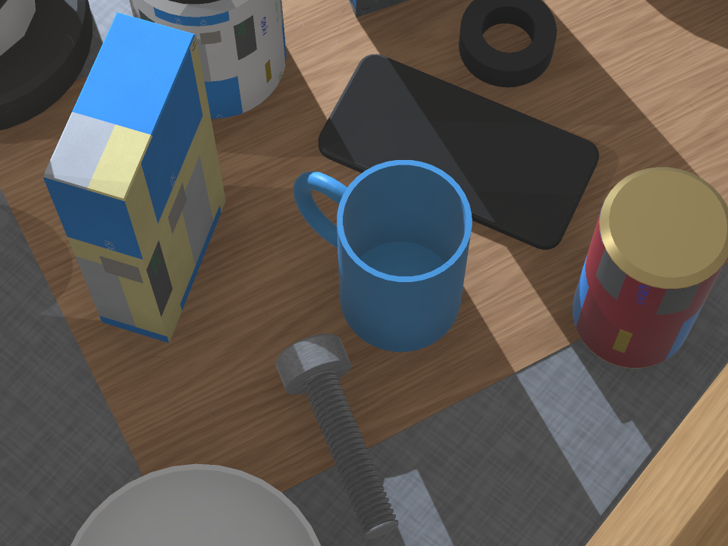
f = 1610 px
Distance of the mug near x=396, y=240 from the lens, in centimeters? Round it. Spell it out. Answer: ninety-two centimetres
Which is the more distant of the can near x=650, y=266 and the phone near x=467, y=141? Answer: the phone
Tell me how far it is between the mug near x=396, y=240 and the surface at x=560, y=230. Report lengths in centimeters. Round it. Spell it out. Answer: nine centimetres
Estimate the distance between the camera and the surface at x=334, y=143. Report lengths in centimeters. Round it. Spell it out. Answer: ninety-four centimetres
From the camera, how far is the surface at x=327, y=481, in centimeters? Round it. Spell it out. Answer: eighty-seven centimetres
